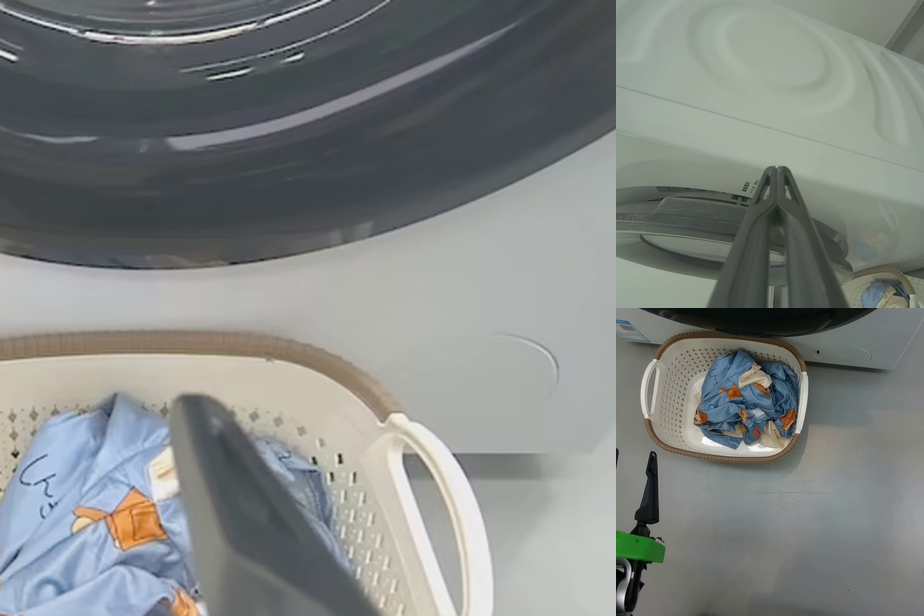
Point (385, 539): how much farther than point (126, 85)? Point (385, 539) is farther by 11.8 centimetres.
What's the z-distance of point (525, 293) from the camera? It's about 49.2 centimetres away.
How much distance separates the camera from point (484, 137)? Roughly 36.1 centimetres.
